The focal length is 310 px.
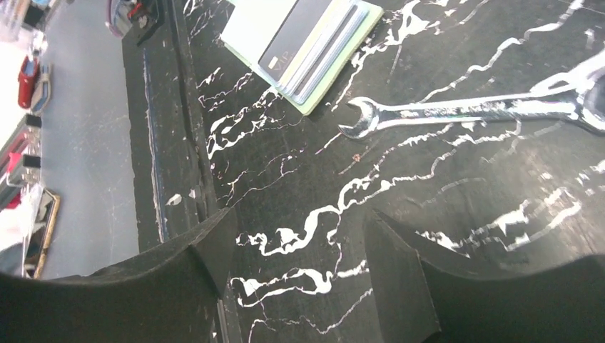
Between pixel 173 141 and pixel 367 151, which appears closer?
pixel 367 151

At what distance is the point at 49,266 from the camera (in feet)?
1.85

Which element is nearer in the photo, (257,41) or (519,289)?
(519,289)

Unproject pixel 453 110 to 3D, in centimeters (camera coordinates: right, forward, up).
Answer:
(10.0, 20.5, 4.3)

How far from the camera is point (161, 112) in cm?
42.5

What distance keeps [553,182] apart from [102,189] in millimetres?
558

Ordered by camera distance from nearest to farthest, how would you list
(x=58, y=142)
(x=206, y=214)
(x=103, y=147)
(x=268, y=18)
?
(x=268, y=18)
(x=206, y=214)
(x=103, y=147)
(x=58, y=142)

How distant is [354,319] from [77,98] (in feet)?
2.21

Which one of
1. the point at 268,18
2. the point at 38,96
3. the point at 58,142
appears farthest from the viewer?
the point at 38,96

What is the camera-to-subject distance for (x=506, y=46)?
19.4 cm

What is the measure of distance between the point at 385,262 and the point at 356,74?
192mm

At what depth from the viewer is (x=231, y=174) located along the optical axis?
323 mm

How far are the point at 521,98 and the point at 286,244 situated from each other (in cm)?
20.0

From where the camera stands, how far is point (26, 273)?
1.967 ft

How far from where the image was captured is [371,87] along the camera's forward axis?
0.803 ft

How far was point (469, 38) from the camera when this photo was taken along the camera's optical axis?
208 mm

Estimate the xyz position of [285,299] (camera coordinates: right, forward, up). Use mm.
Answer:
(-15, 262, -106)

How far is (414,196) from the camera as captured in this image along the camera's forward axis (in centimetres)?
21.3

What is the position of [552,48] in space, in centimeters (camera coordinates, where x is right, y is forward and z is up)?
(14.7, 18.1, 7.4)

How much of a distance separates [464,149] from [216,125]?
25.5cm

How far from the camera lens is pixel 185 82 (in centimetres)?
40.0

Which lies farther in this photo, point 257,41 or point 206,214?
point 206,214

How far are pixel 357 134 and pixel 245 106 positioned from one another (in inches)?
5.41
